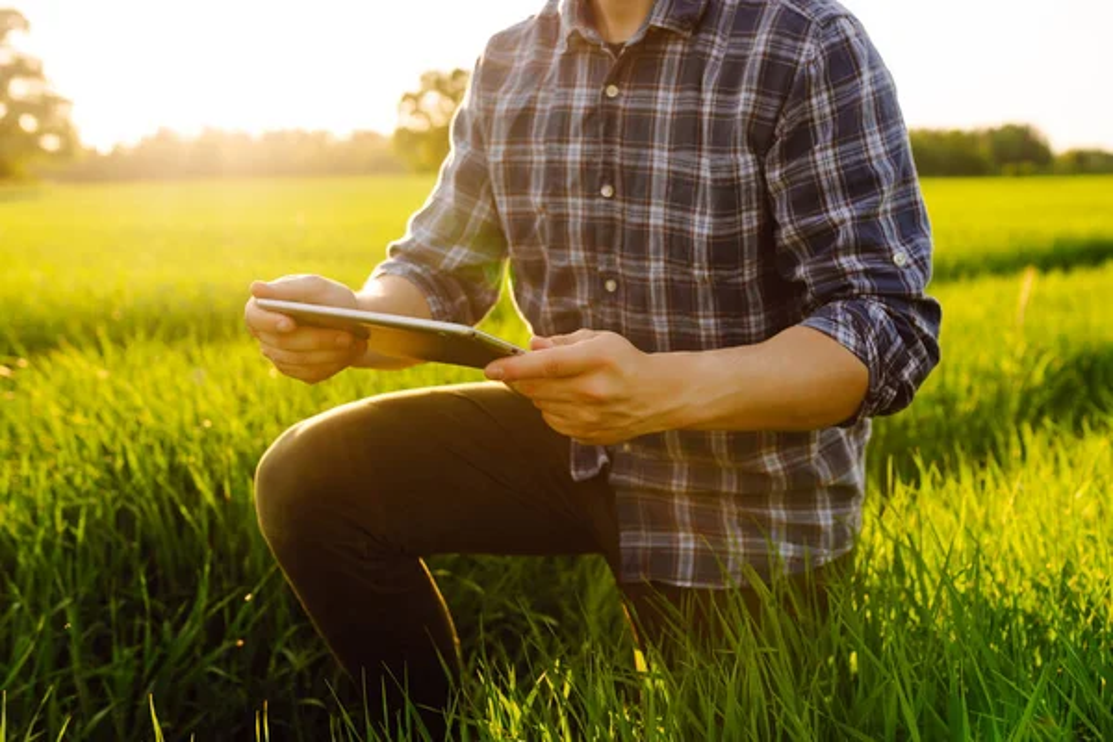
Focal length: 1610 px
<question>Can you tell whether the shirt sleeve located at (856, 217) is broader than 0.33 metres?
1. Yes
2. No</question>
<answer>2</answer>
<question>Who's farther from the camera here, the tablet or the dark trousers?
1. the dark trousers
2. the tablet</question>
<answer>1</answer>
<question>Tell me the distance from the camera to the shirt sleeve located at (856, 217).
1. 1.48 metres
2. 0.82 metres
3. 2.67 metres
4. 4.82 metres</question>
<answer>1</answer>
